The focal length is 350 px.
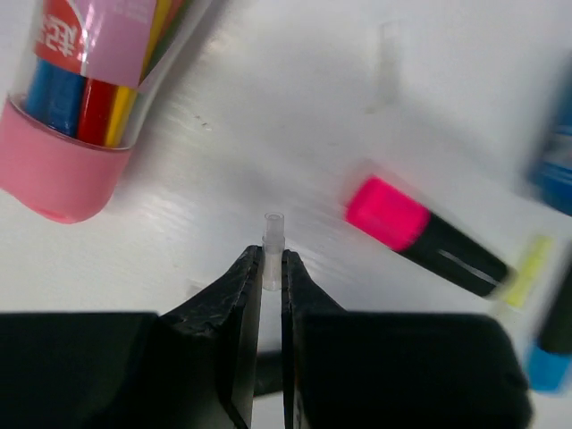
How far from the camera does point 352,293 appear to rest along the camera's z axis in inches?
7.83

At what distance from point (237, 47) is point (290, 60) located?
0.075 feet

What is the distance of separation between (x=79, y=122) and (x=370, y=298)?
16.5 cm

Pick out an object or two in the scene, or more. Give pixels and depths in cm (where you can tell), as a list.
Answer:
- pink-ended marker (424, 237): 17.1 cm
- small clear pen cap (273, 234)

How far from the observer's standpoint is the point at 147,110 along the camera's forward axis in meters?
0.14

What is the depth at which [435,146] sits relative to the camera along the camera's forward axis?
171 mm

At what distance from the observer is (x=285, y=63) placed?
150 millimetres

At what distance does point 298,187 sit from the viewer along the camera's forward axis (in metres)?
0.17

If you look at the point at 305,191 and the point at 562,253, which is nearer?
the point at 305,191

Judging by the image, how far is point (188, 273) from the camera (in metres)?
0.18

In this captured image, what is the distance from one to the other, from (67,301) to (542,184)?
0.801ft

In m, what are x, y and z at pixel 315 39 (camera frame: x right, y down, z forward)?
(0.013, -0.075, 0.147)

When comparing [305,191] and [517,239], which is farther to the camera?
[517,239]

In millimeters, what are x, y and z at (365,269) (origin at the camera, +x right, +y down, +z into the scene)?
(44, 29, 194)

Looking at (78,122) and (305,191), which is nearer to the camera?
(78,122)

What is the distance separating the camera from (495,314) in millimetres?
216

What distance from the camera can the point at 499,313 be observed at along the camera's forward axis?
0.22m
